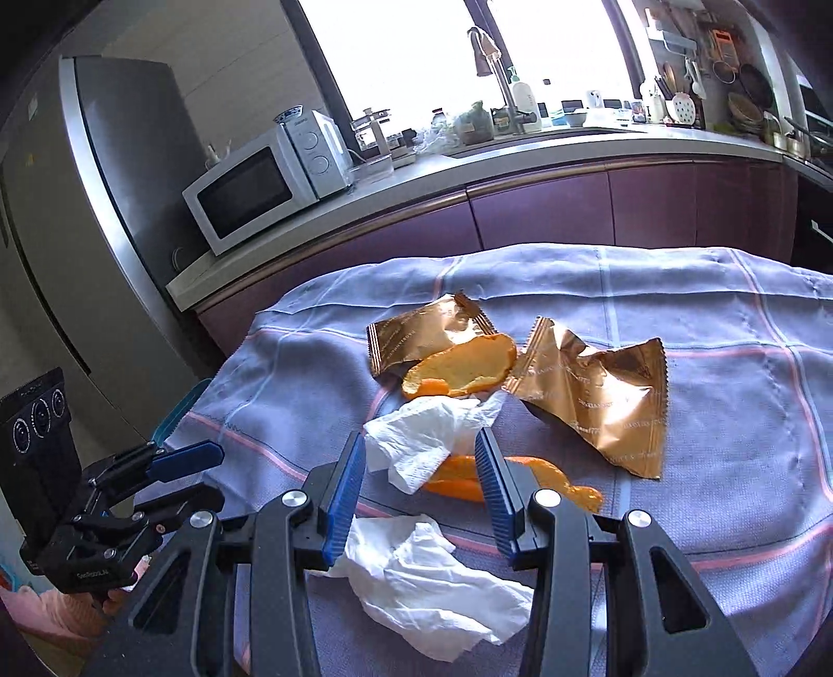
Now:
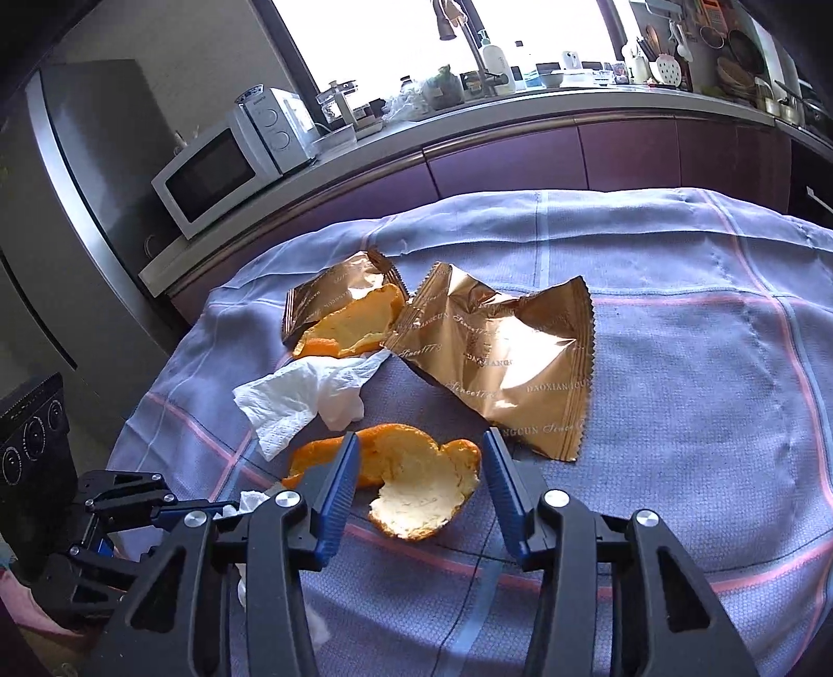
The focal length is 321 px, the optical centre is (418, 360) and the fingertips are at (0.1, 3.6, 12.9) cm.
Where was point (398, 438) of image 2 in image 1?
[534, 470]
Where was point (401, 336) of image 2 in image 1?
[519, 382]
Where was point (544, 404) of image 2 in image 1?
[637, 437]
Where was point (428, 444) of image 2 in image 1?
[557, 474]
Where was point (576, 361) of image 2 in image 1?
[655, 404]
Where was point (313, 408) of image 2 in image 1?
[449, 444]
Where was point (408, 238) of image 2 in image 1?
[484, 283]
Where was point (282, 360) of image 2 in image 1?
[378, 395]
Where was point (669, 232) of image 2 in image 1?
[708, 292]
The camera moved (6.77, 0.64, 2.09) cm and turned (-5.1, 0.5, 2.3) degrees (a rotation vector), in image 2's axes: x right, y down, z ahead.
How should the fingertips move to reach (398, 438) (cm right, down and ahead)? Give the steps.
Match in image 1: (534, 470)
Lens distortion: too large to triangulate
Estimated depth ≈ 12.8 cm
Right of the camera = (x − centre x) × depth / focal length = (398 − 418) × 12.8 / 321 = -0.8 cm
Down from the camera = (y − centre y) × depth / focal length = (438 − 360) × 12.8 / 321 = 3.1 cm
From the fingertips = (right, down, depth) − fingertips = (-0.8, 3.1, 12.8) − (0.1, 3.6, 12.9) = (-0.9, -0.5, -0.1) cm
Between the fingers? yes
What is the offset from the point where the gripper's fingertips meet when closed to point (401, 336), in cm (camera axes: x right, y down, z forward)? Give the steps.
Match in image 1: (519, 382)
Lens distortion: small
Corrected for the turn = (519, 382) rotated by (5.1, -0.5, -2.3) degrees = (516, 349)
Shift in x = 516 − 401 = 115 px
Pixels from centre = 516 − 418 = 98 px
Depth = (focal length × move right − pixels from centre × move ahead) / shift = (321 × 6.77 − 98 × 2.09) / 115 = (2173.17 − 204.82) / 115 = 1968.35 / 115 = 17.1 cm
Right of the camera = (x − centre x) × depth / focal length = (401 − 418) × 17.1 / 321 = -0.9 cm
Down from the camera = (y − centre y) × depth / focal length = (336 − 360) × 17.1 / 321 = -1.3 cm
From the fingertips = (right, down, depth) − fingertips = (-0.9, -1.3, 17.1) − (0.1, 3.6, 12.9) = (-1.0, -4.9, 4.2) cm
Between the fingers? no
